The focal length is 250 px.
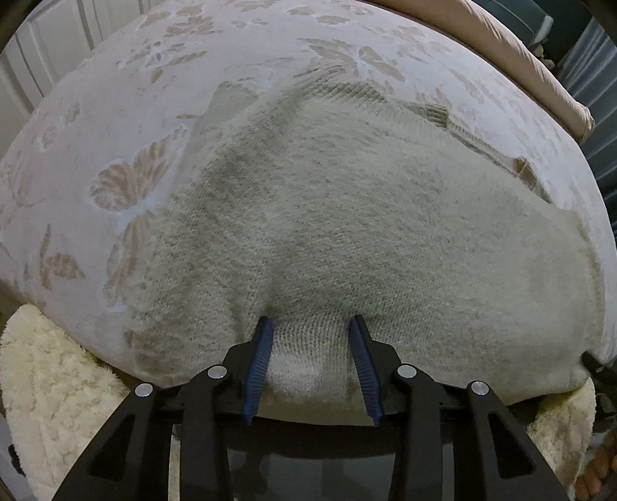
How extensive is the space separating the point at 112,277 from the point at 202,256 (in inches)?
2.95

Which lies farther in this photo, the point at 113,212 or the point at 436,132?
the point at 436,132

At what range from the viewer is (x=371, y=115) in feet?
0.537

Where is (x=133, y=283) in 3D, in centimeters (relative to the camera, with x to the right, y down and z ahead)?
(-10.7, 1.9, 12.6)

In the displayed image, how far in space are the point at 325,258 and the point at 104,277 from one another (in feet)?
0.459

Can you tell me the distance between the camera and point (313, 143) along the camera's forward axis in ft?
0.469

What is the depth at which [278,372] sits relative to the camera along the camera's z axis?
4.23 inches

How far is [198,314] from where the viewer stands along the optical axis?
0.359 ft

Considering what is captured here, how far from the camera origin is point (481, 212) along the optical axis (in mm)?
146

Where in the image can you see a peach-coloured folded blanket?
(512, 43)

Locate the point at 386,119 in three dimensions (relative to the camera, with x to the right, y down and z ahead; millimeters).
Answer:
(59, -101, 167)

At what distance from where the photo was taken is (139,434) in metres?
0.042

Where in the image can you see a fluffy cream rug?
(52, 379)

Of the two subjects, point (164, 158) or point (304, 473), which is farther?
point (164, 158)

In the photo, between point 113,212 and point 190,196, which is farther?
point 113,212

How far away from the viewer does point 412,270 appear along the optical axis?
126 millimetres

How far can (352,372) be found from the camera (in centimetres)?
11.1

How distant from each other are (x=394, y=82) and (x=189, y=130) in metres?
0.242

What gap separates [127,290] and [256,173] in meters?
0.105
